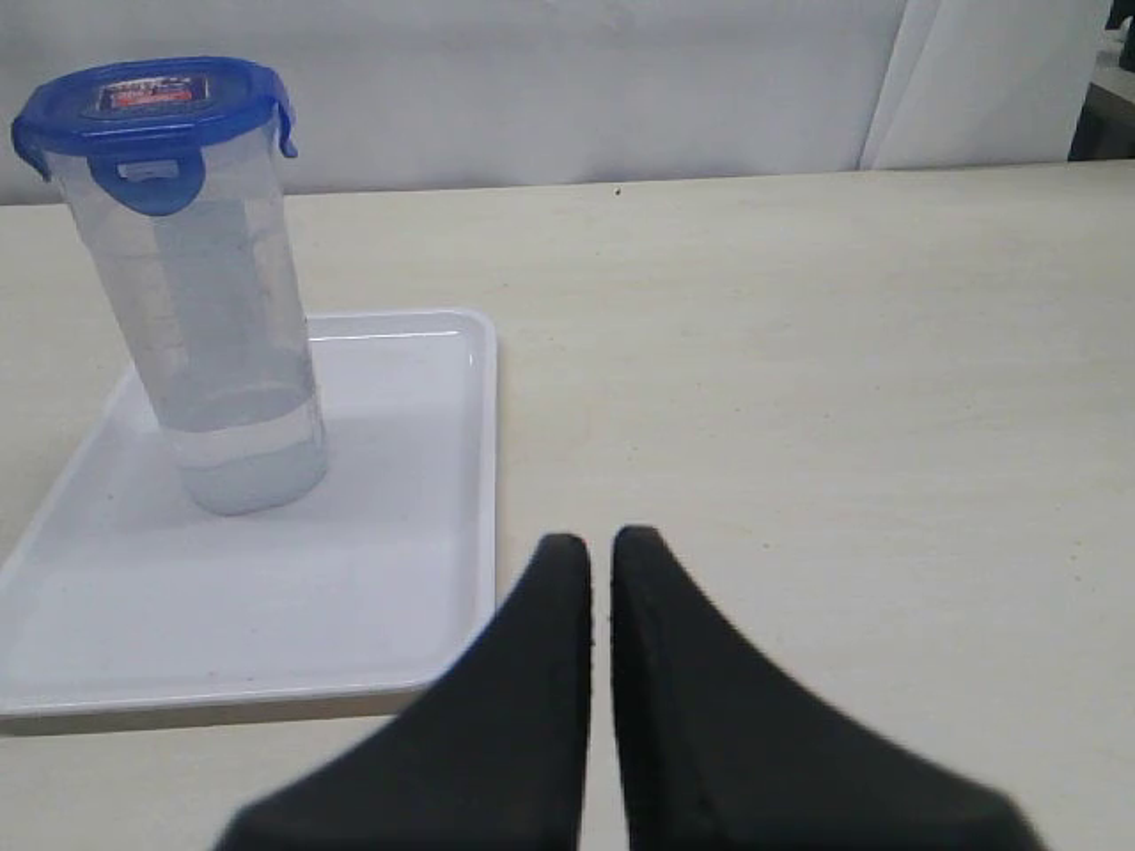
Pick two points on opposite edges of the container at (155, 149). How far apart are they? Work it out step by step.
Physical size ~ 18.3 cm
Edges: (122, 63), (325, 467)
Size in pixels = sqrt((325 - 122)**2 + (467 - 63)**2) = 452 px
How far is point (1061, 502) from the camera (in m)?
0.39
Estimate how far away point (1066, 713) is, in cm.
30.7
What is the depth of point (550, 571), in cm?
10.1
